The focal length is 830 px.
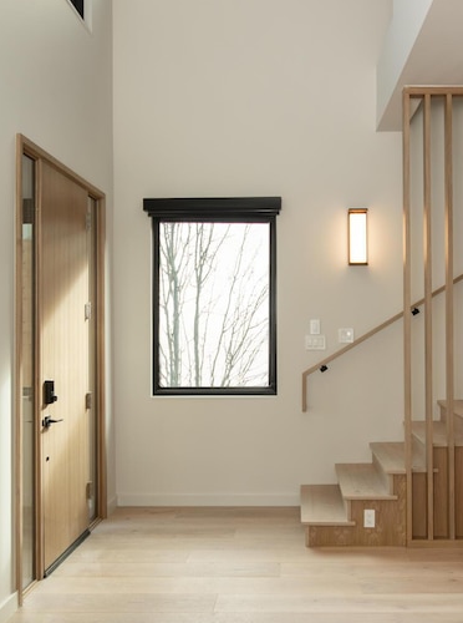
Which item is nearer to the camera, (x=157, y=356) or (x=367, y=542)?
(x=367, y=542)

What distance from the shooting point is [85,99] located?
5.31 meters

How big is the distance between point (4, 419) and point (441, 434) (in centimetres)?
276

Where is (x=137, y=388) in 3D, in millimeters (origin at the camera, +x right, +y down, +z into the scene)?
(-673, 549, 6097)

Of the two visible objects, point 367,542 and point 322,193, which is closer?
point 367,542

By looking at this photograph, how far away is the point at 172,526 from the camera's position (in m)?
5.56

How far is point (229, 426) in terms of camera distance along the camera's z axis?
237 inches

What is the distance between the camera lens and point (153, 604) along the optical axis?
163 inches

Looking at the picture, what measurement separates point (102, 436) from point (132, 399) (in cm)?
43

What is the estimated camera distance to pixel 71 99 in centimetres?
498

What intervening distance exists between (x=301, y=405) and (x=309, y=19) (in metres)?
2.81

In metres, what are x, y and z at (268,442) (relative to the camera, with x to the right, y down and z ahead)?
(0.27, 0.94, 6.01)

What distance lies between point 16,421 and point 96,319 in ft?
5.75

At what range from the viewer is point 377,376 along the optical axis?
5931 mm

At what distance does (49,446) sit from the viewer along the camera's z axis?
4.62 metres

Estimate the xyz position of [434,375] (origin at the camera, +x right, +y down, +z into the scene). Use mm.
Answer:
(1443, 455, 5823)

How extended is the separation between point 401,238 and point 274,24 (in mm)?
1828

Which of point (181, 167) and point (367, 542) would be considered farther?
point (181, 167)

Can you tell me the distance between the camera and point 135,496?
6091mm

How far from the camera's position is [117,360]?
6.11 m

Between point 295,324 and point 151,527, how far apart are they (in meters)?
1.70
